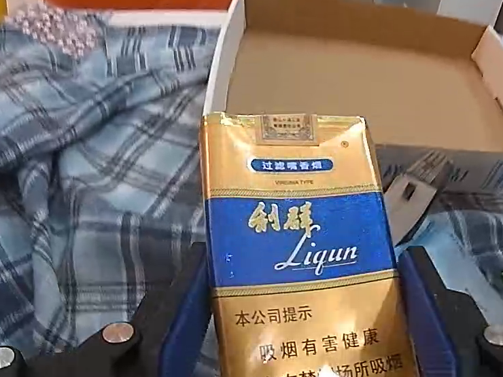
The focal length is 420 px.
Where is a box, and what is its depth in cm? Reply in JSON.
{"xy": [428, 80], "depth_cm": 35.2}
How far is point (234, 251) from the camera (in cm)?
10.5
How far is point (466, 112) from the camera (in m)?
0.326
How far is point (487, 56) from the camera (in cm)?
36.6
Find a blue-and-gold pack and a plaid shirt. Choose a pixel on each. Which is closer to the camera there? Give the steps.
Blue-and-gold pack: pixel (311, 328), depth: about 10.1 cm
Plaid shirt: pixel (9, 190), depth: about 19.0 cm
Compare the depths: 10.1 < 19.0
Answer: blue-and-gold pack
